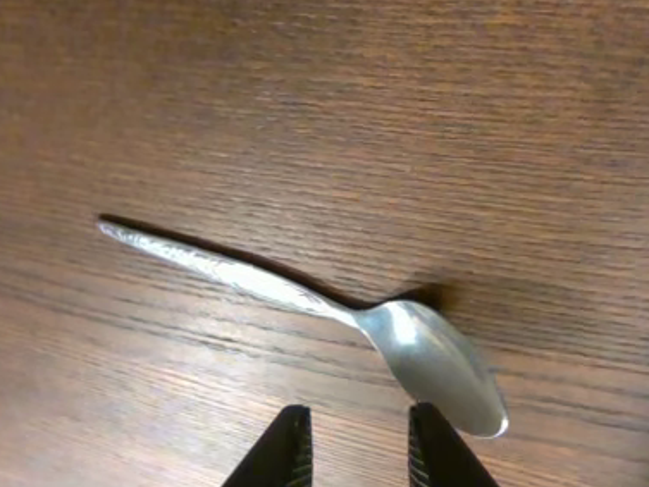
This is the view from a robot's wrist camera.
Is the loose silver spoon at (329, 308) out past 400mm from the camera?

No

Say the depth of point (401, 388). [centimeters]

15.8cm

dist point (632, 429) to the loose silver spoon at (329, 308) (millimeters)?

83mm

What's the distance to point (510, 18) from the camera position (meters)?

0.108m

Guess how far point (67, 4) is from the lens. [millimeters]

150mm

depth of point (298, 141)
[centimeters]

13.9cm

